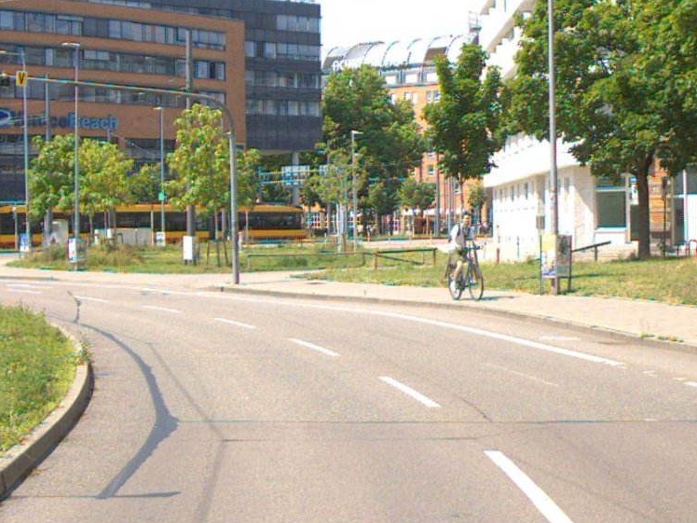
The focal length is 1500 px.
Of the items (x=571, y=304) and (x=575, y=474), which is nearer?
(x=575, y=474)

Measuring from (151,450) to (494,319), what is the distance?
18.1m

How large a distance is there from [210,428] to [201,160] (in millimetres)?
44403

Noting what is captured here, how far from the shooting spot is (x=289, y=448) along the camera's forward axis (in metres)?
11.3

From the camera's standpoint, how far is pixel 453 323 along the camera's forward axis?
1097 inches

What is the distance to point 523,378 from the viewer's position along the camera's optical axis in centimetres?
1738

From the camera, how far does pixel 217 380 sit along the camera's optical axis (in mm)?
17029

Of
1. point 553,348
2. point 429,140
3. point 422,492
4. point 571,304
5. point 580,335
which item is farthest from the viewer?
point 429,140

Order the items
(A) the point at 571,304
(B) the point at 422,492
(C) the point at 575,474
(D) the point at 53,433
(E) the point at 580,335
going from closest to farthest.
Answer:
1. (B) the point at 422,492
2. (C) the point at 575,474
3. (D) the point at 53,433
4. (E) the point at 580,335
5. (A) the point at 571,304

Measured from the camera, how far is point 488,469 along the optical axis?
34.2 ft

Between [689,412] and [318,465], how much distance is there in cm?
474

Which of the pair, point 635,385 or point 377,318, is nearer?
point 635,385

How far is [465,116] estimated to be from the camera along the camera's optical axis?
40257mm

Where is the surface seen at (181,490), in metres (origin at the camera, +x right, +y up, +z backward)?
(-1.06, -1.38, -9.58)

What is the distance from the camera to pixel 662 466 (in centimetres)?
1052

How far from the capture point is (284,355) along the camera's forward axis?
20537 mm

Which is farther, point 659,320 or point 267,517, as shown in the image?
point 659,320

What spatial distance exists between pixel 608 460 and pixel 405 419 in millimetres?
2732

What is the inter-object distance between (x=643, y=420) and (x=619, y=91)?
100 feet

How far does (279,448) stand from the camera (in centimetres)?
1134

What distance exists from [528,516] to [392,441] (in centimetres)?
328

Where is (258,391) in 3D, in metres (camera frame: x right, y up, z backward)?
(-0.95, -1.29, -15.83)

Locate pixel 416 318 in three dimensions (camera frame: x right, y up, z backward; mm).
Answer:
(1336, -1065, -29495)
